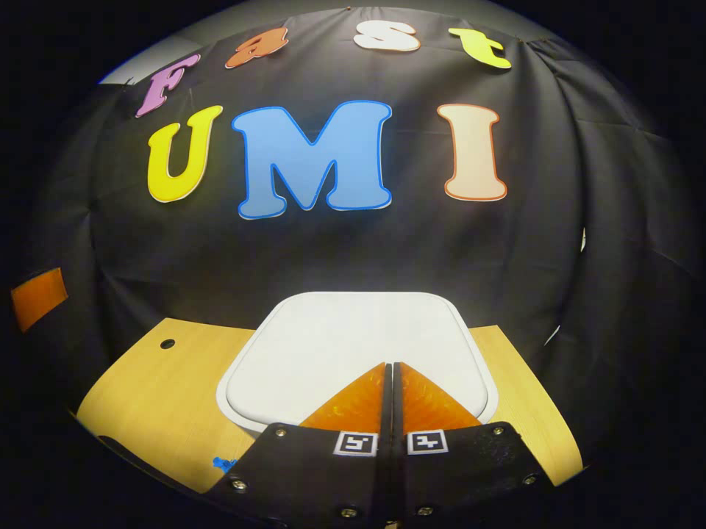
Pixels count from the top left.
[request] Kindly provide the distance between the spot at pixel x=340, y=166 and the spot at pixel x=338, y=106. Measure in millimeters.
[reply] 169 mm.
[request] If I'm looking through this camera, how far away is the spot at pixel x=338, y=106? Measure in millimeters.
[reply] 412 mm.
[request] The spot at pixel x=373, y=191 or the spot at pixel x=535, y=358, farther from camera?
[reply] The spot at pixel x=535, y=358.
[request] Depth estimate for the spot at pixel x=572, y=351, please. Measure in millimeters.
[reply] 461 mm.
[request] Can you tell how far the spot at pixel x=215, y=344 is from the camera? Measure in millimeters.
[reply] 522 mm.
